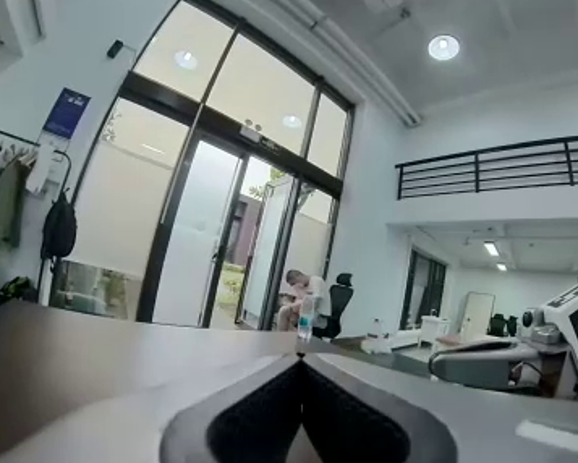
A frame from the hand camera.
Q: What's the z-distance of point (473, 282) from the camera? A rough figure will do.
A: About 5.96 metres
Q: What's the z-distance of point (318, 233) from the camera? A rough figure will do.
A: About 3.85 metres
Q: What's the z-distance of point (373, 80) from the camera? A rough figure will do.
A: About 3.92 metres
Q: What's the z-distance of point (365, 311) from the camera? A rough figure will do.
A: About 4.12 metres
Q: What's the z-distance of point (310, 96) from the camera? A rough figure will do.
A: About 3.79 metres
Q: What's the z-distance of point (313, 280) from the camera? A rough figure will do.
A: About 2.96 metres
